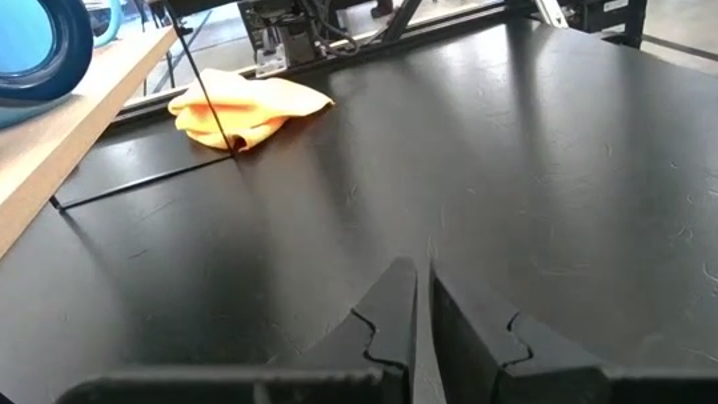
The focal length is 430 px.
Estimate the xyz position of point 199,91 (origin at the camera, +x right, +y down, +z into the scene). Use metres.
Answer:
(-0.199, -0.138, 0.549)

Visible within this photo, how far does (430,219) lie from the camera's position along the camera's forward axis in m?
0.321

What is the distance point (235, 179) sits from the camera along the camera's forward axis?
17.76 inches

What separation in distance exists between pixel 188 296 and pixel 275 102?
0.283m

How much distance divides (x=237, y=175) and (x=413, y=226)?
8.65 inches

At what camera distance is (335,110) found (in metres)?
0.539

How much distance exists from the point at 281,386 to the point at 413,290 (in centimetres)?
5.4

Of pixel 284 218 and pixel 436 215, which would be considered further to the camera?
pixel 284 218

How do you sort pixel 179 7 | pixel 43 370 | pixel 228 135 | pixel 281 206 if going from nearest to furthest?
pixel 43 370
pixel 281 206
pixel 228 135
pixel 179 7

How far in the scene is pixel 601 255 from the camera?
0.251 meters

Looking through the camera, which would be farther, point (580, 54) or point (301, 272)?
point (580, 54)

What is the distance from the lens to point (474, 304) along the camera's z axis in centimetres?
7.7

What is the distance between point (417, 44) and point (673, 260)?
541 mm

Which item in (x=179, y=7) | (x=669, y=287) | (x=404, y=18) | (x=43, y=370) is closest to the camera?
(x=669, y=287)

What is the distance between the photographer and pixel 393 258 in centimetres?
29.6

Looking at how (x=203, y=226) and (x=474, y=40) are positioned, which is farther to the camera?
(x=474, y=40)

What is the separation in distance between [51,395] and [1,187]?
18.0 cm

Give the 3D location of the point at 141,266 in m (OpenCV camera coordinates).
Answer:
(-0.178, 0.053, 0.362)

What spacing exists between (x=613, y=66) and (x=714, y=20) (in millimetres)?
3181

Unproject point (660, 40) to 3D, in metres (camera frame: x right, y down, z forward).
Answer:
(1.892, -1.014, 2.585)

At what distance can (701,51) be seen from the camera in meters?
2.339

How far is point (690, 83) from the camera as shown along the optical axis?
1.267 ft

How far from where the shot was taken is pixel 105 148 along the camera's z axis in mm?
617
